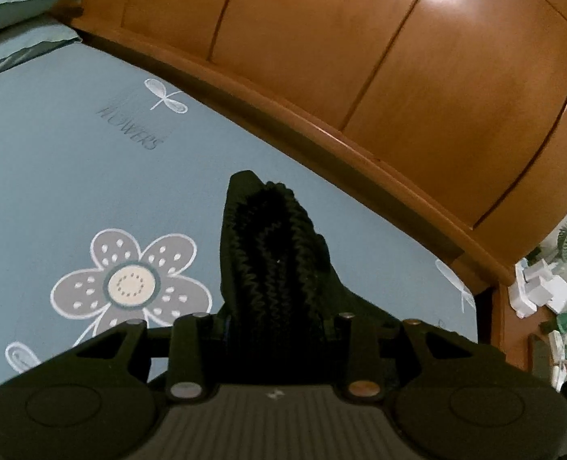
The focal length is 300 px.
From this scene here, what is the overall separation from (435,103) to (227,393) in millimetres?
412

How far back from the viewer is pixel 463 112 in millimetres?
330

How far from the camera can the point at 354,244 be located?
1.310 ft

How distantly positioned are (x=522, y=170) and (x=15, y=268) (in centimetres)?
62.9

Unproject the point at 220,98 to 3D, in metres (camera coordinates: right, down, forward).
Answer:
(-0.103, -0.218, 0.463)

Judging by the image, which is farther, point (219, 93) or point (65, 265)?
point (219, 93)

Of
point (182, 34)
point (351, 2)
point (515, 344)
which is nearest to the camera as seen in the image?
point (351, 2)

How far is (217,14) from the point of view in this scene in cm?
39.2

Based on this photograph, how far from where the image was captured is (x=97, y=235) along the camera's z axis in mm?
277

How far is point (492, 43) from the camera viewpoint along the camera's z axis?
266mm

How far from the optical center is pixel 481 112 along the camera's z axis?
0.319m

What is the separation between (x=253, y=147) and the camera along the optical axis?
0.452 metres

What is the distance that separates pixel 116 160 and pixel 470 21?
0.502m

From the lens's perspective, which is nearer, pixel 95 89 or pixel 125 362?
pixel 125 362

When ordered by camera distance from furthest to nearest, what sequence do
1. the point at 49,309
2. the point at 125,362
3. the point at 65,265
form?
the point at 65,265
the point at 49,309
the point at 125,362

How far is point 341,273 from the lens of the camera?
0.361 metres

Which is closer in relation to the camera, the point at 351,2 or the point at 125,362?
the point at 125,362

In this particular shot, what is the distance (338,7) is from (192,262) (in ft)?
1.256

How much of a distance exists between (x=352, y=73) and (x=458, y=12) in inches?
7.22

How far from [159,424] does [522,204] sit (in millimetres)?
482

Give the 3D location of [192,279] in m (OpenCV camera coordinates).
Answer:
(-0.091, 0.050, 0.291)

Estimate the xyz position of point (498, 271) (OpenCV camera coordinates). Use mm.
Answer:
(345, 66, 394)

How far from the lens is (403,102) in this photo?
36.3 centimetres
